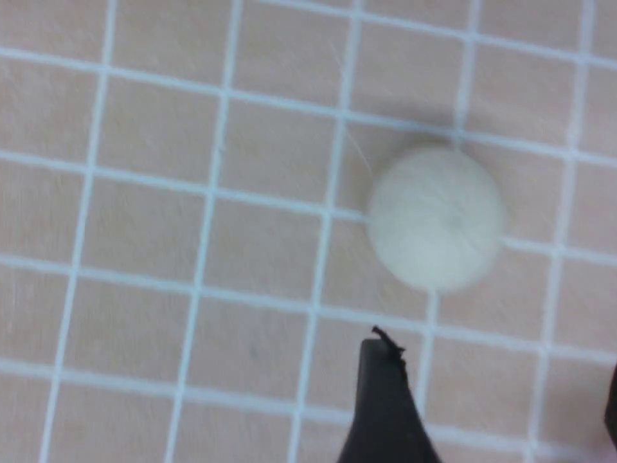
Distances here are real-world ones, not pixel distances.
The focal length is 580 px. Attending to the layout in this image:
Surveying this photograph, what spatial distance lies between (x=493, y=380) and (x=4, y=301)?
196 millimetres

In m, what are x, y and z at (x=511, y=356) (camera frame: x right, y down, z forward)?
(0.082, 0.051, 0.239)

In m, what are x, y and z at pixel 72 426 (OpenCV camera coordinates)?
(-0.091, 0.075, 0.221)

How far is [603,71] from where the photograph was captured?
0.248 meters

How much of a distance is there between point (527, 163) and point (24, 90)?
0.205 metres

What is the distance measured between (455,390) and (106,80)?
0.613 feet

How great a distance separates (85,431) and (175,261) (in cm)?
7.4

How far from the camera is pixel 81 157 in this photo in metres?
0.227

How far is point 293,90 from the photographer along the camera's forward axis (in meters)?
0.236

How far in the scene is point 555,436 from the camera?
23.9 centimetres

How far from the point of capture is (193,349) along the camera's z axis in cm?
22.7

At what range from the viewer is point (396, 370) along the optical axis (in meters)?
0.098

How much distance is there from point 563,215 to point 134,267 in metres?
0.176

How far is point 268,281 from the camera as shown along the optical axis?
23.1cm

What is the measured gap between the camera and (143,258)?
227mm

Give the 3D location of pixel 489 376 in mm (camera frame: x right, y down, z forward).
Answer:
(73, 59, 238)

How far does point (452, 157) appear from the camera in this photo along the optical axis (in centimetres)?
23.6

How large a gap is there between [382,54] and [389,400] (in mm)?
181
